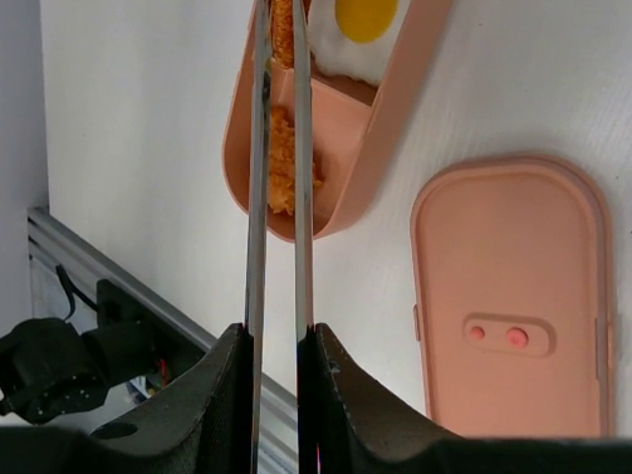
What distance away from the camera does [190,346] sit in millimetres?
462

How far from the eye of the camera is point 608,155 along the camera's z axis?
0.754 feet

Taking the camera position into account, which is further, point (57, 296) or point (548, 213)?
point (57, 296)

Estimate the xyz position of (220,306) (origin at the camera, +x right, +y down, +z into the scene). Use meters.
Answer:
(-0.086, 0.062, 0.435)

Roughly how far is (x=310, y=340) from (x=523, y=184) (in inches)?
6.64

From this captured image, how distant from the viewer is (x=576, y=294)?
242 millimetres

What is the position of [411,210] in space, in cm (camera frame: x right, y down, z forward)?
(5.7, -1.5, 29.8)

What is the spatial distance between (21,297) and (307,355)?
749mm

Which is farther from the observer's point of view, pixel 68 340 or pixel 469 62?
pixel 68 340

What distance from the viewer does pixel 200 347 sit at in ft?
1.491

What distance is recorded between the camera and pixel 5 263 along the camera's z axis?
2.234 ft

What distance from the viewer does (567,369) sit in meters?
0.251

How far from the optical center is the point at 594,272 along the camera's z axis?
0.764ft

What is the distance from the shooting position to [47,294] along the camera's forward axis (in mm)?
683

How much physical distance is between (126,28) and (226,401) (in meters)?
0.444

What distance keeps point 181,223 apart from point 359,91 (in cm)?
23.0

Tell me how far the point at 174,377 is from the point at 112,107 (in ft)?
0.910

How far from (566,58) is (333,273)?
0.185 m

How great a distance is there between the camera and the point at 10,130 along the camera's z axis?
0.621 meters

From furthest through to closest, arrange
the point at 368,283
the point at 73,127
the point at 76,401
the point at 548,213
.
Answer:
the point at 73,127, the point at 76,401, the point at 368,283, the point at 548,213

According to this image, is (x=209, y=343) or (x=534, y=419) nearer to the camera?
(x=534, y=419)

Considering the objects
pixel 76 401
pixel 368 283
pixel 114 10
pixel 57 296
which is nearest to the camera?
pixel 368 283

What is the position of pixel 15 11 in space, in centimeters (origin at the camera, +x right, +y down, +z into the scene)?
(-36.1, -27.0, 58.2)
